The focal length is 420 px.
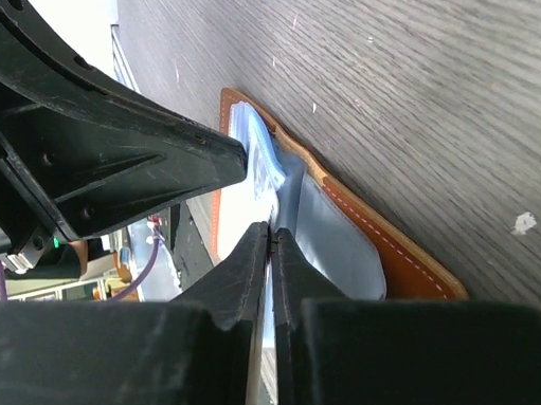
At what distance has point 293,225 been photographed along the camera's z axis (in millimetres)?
151

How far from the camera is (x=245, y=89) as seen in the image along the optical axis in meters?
0.195

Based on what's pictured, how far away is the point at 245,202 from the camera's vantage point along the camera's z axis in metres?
0.190

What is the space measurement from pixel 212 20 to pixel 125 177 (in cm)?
10.2

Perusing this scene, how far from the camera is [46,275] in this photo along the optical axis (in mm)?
1276

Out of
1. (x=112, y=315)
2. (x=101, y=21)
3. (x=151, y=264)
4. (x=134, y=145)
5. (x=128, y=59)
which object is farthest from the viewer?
(x=101, y=21)

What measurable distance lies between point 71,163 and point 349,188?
11.5 centimetres

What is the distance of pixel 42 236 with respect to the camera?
0.175 meters

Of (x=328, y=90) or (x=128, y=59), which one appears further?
(x=128, y=59)

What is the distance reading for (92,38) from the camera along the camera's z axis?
634 millimetres

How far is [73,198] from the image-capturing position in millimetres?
176

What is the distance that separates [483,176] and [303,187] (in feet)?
0.226

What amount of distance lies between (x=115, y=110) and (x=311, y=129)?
0.077 m

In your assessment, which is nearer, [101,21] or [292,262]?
[292,262]

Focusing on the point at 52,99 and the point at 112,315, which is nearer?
the point at 112,315

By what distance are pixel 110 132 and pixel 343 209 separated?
9.7 cm

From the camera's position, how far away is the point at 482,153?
0.281ft

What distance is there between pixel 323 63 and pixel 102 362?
0.120m

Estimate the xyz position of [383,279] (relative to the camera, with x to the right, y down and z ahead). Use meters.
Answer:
(0.032, 0.022, 0.117)

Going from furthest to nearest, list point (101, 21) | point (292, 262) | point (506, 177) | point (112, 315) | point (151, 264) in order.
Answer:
1. point (101, 21)
2. point (151, 264)
3. point (292, 262)
4. point (506, 177)
5. point (112, 315)

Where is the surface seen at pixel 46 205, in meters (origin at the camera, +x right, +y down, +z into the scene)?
(-0.091, 0.001, 0.168)

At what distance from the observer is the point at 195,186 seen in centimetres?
18.5

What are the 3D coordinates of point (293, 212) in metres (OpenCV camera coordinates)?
(0.008, 0.003, 0.149)
